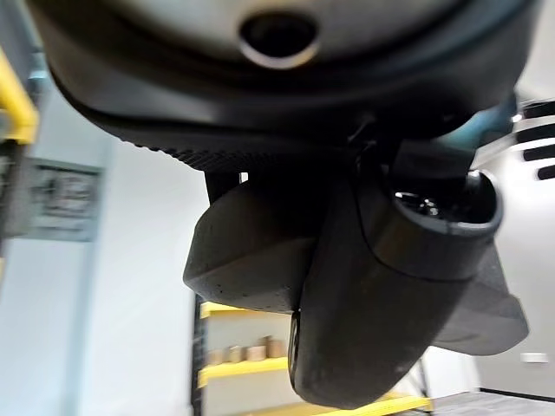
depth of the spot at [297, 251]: 3.6 in
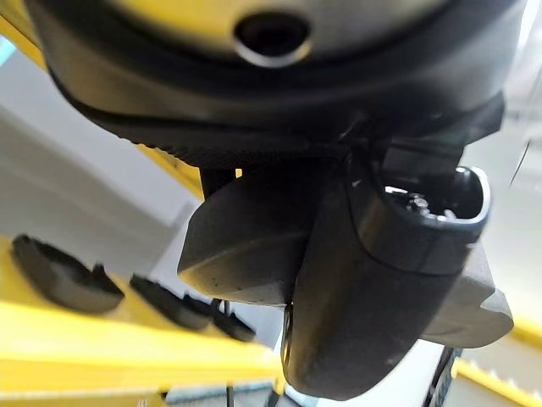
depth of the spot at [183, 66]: 2.0 in
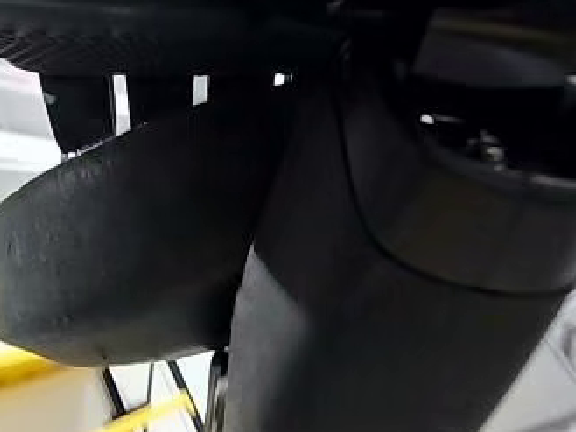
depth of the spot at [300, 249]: 3.0 in
